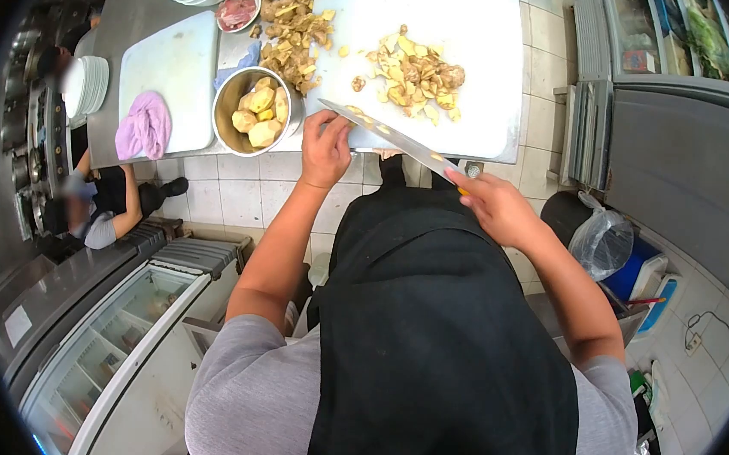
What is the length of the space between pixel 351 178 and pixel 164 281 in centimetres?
121.5

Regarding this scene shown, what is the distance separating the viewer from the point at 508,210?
0.338m

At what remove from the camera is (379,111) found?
1.466 feet

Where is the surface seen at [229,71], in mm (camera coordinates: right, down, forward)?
(-293, -328, 439)

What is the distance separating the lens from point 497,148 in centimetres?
48.1

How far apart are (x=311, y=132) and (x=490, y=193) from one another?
0.294 metres

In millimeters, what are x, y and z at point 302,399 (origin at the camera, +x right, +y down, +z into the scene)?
(-50, 136, 173)

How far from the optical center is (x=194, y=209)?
4.915ft

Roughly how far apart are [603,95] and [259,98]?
1.370 meters

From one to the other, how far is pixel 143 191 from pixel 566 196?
2.307 metres

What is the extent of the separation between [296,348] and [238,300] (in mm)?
184

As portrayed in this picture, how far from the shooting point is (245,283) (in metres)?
0.383

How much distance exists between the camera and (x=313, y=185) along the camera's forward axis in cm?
47.4

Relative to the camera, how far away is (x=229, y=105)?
43.1 cm

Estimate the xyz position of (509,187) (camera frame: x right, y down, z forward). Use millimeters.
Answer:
(217, -58, 352)

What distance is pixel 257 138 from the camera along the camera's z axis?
0.433 metres

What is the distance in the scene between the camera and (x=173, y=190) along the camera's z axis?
136.6 centimetres

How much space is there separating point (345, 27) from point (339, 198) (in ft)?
3.481
